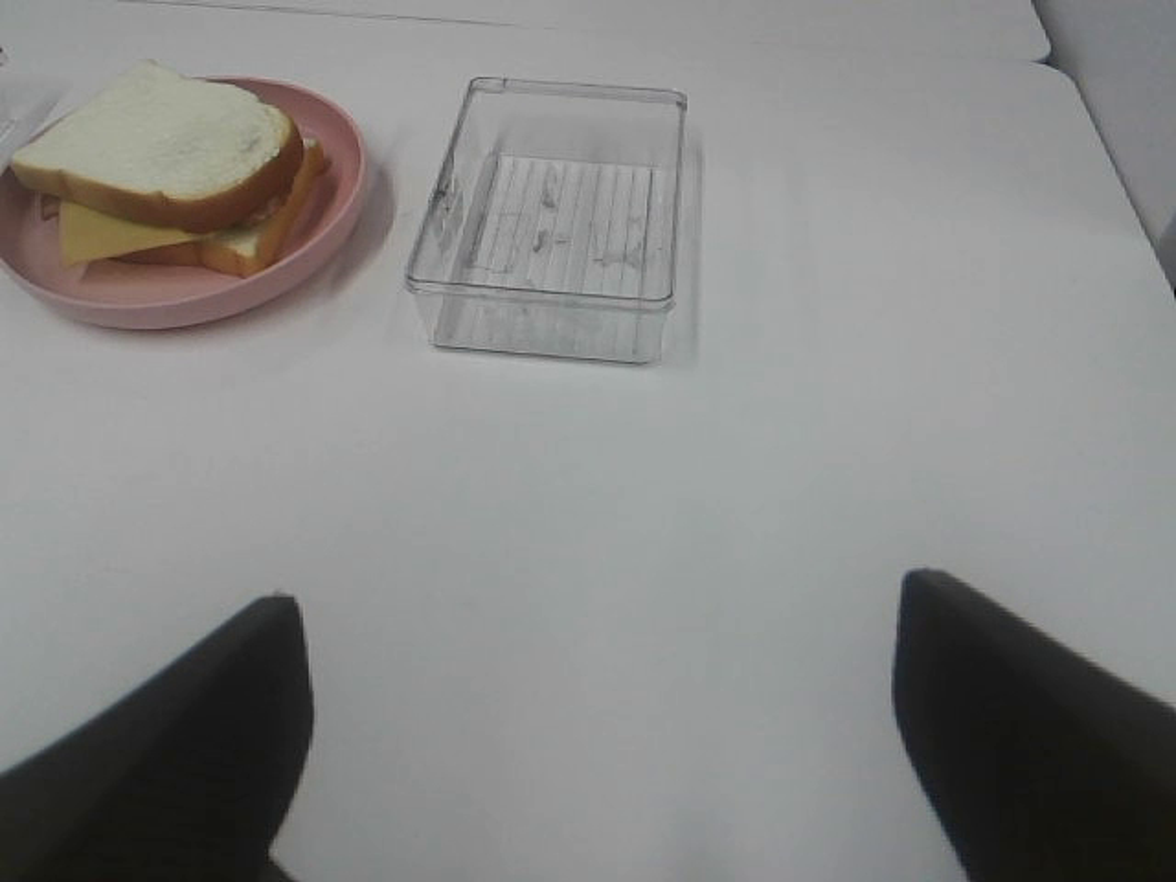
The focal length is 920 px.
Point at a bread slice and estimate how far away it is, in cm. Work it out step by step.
Position in the image: (169, 147)
Edge pixels: (62, 118), (290, 184)
Apparent size = sqrt((290 - 62)^2 + (184 - 118)^2) = 237 px
Actual size ≈ 13.1 cm
Depth = focal length * actual size / apparent size = 920 * 13.1 / 237 = 50.9 cm
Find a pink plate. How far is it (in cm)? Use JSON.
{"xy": [103, 293], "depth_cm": 50.0}
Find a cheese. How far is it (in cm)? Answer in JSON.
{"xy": [92, 234], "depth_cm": 49.5}
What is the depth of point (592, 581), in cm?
39.7
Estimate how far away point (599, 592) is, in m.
0.394
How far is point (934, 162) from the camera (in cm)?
59.6
